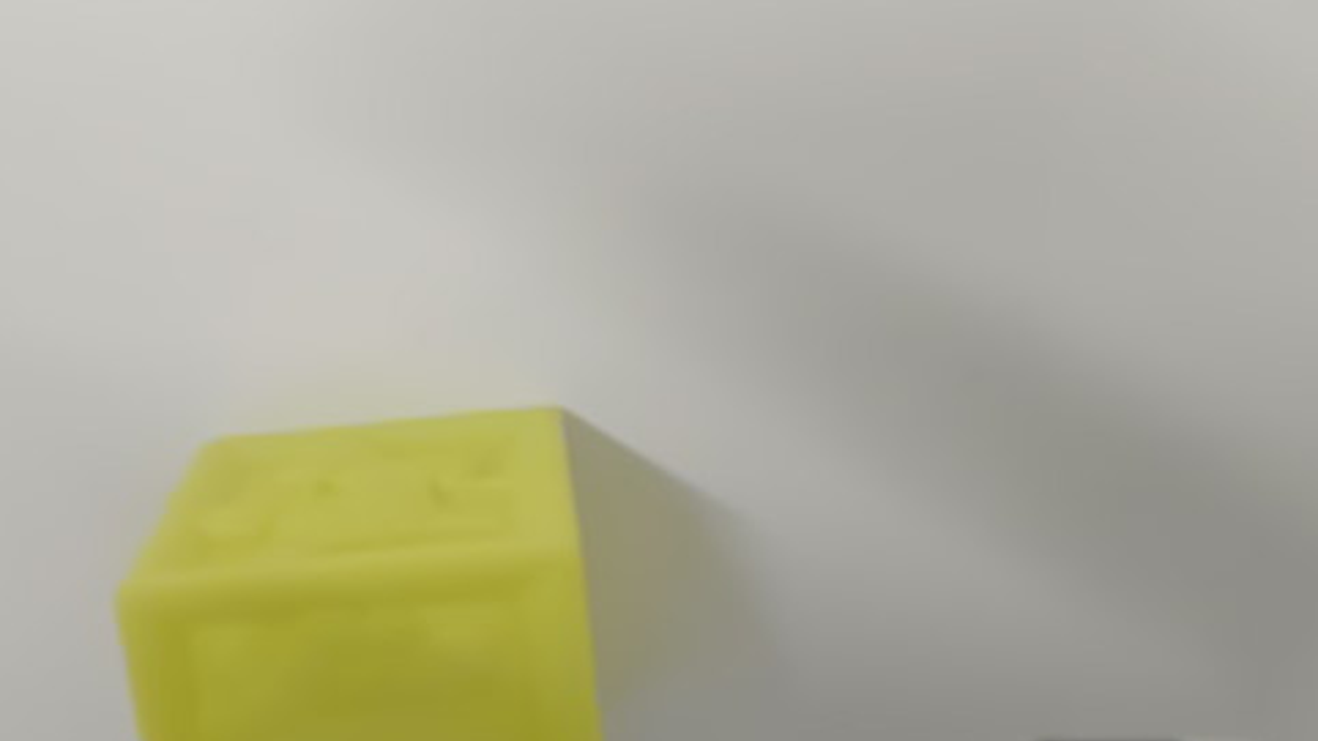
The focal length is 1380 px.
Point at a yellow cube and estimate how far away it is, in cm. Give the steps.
Pixel: (351, 602)
Endpoints: (136, 721), (591, 676)
Apparent size = √((591 − 136)² + (721 − 676)²) = 457 px
True size ≈ 5.5 cm
Distance = focal length × true size / apparent size = 1380 × 5.5 / 457 = 16.6 cm
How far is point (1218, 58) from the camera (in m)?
0.195
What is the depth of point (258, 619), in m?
0.163
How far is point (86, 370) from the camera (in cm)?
20.5
